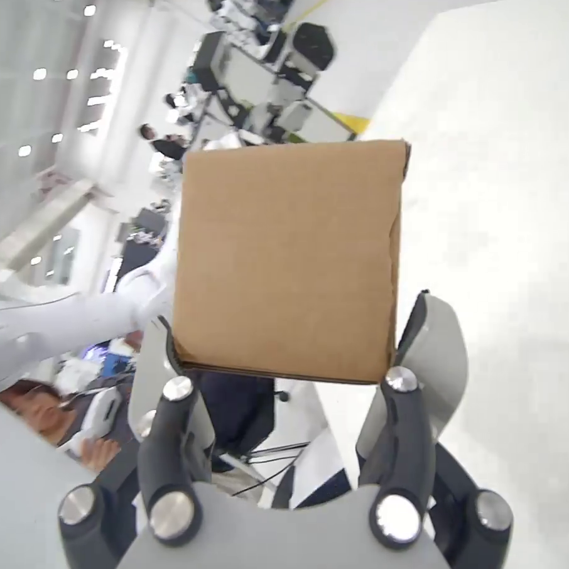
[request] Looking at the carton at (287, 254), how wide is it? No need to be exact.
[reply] Approximately 8 centimetres
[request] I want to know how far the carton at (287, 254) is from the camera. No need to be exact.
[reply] Approximately 10 centimetres
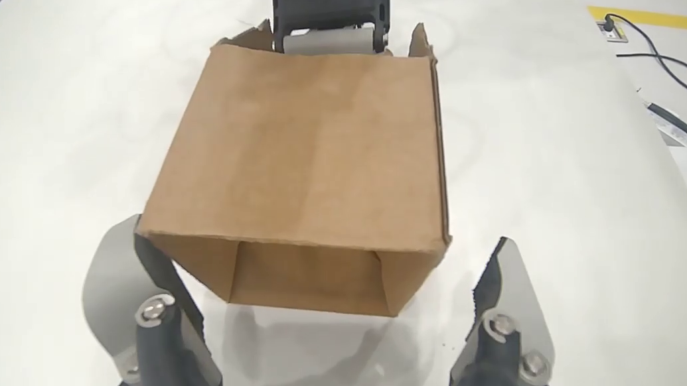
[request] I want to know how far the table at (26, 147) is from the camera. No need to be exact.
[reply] Approximately 21 centimetres
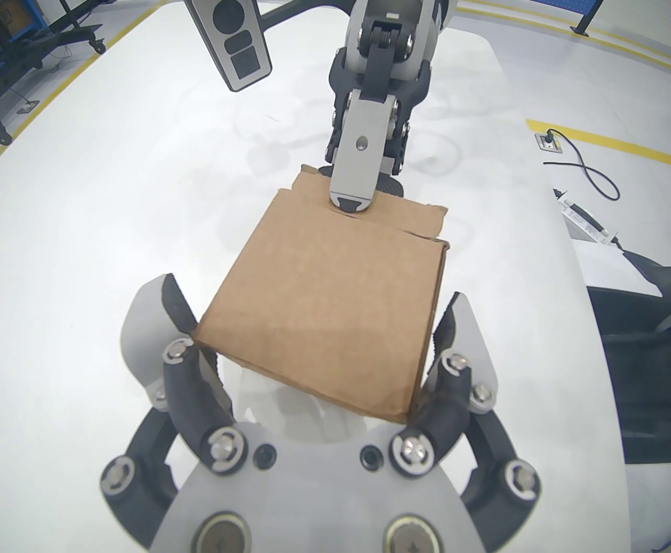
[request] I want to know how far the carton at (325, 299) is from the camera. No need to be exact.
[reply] Approximately 10 centimetres
